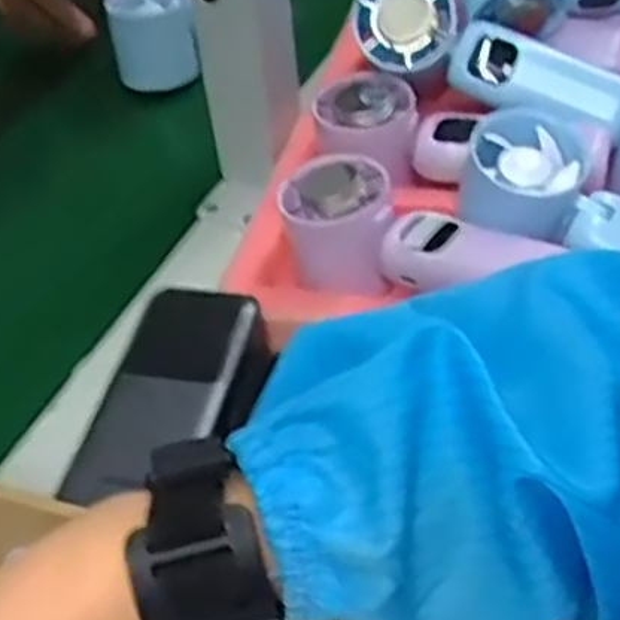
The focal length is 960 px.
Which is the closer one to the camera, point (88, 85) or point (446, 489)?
point (446, 489)

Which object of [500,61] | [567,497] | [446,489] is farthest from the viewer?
[500,61]

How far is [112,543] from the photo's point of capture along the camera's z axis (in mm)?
255

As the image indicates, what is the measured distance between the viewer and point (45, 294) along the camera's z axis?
30.28 inches

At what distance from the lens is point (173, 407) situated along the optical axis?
1.300 ft

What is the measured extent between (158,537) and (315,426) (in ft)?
0.166

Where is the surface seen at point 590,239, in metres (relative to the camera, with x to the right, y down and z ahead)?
(0.125, -0.032, 0.425)

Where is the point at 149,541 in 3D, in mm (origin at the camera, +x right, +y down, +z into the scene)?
(-42, 61, 254)

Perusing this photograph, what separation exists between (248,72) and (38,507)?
26.1cm

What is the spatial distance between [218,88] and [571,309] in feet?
0.926

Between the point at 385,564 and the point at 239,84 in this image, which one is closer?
the point at 385,564

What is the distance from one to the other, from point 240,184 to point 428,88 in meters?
0.117

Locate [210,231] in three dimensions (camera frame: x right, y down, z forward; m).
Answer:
(-0.056, -0.045, 0.549)

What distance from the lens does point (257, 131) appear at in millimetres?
522

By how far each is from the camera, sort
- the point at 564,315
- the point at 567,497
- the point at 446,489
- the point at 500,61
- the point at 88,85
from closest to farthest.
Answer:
the point at 567,497 → the point at 446,489 → the point at 564,315 → the point at 500,61 → the point at 88,85

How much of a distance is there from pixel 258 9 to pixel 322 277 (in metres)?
0.137

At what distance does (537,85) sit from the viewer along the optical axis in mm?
502

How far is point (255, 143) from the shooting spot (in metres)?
0.527

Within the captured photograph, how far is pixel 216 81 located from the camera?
512 mm

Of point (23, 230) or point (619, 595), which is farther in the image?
point (23, 230)

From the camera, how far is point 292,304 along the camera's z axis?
1.497ft

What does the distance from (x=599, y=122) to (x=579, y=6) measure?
0.076 meters

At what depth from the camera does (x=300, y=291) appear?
0.459 metres
